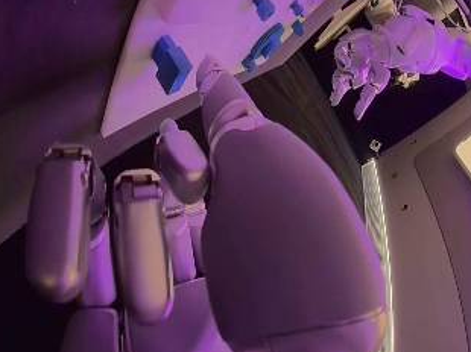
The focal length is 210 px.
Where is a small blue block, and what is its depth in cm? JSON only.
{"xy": [172, 64], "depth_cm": 11.5}
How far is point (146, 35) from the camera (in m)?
0.11
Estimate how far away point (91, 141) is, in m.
0.16
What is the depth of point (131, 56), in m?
0.11
